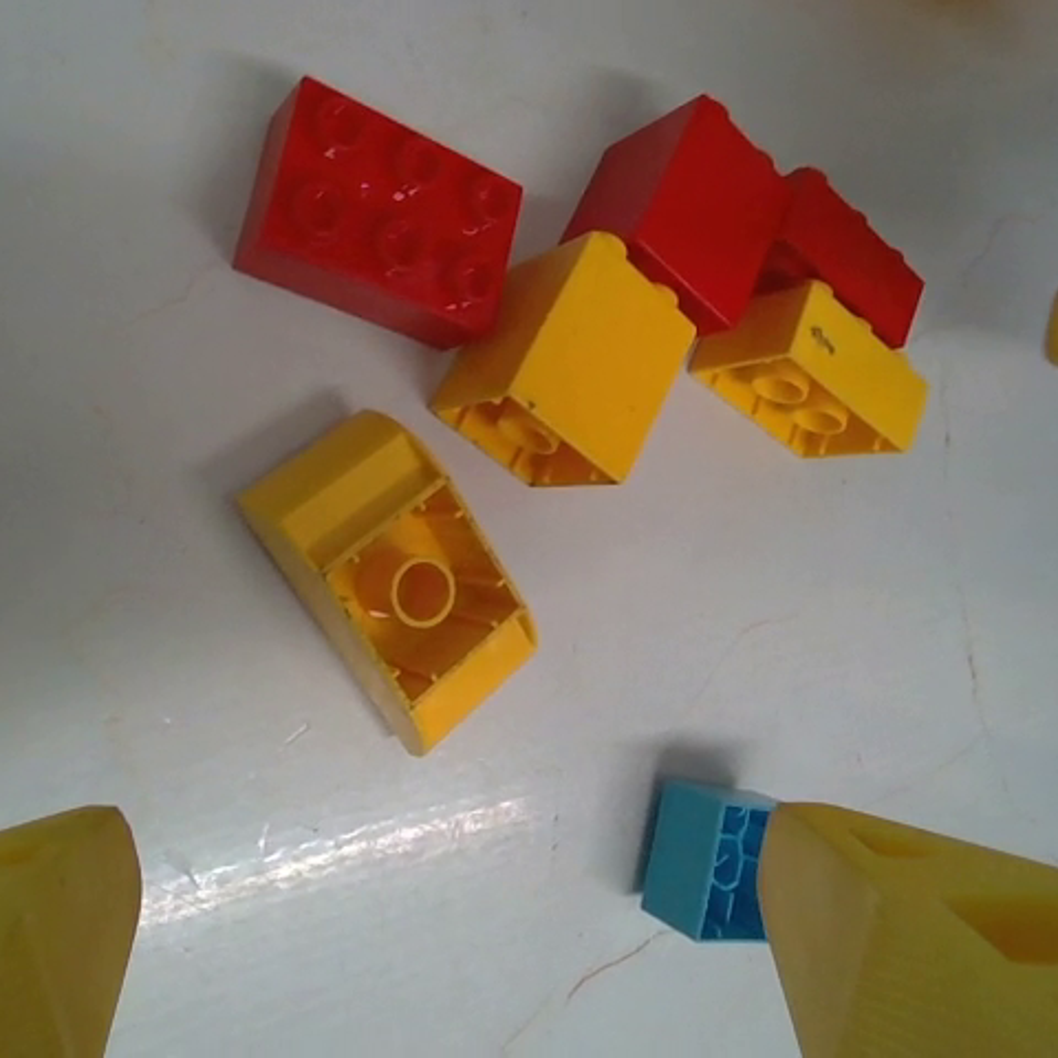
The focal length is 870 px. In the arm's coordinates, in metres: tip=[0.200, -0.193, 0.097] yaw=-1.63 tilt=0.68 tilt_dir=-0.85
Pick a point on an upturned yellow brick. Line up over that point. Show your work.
Upturned yellow brick: at (395, 578)
Spot straight below the gripper: (230, 718)
Offset right in the picture ≈ 0.023 m
Offset up in the picture ≈ 0.026 m
Picture right, in the arm's axes = (cos(yaw), sin(yaw)) = (cos(-1.63), sin(-1.63)) = (-0.059, -0.998)
Picture up, in the arm's axes = (-sin(yaw), cos(yaw)) = (0.998, -0.059)
Move = offset right × picture right + offset up × picture up = 0.023 × (-0.059, -0.998) + 0.026 × (0.998, -0.059) = (0.025, -0.024) m
New position = tip + move = (0.200, -0.193) + (0.025, -0.024) = (0.225, -0.217) m
Length of the move = √(0.025² + (-0.024)²) = 0.035 m
Already lined up (within 0.02 m)? 0.035 ≥ 0.02, so no
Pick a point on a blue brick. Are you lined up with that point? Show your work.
Blue brick: at (708, 865)
Spot straight below the gripper: (230, 718)
Offset right in the picture ≈ 0.102 m
Offset up in the picture ≈ -0.041 m
Picture right, in the arm's axes = (cos(yaw), sin(yaw)) = (cos(-1.63), sin(-1.63)) = (-0.059, -0.998)
Picture up, in the arm's axes = (-sin(yaw), cos(yaw)) = (0.998, -0.059)
Move = offset right × picture right + offset up × picture up = 0.102 × (-0.059, -0.998) + (-0.041) × (0.998, -0.059) = (-0.047, -0.099) m
New position = tip + move = (0.200, -0.193) + (-0.047, -0.099) = (0.153, -0.292) m
Length of the move = √((-0.047)² + (-0.099)²) = 0.110 m
Lined up (within 0.02 m)? 0.110 ≥ 0.02, so no
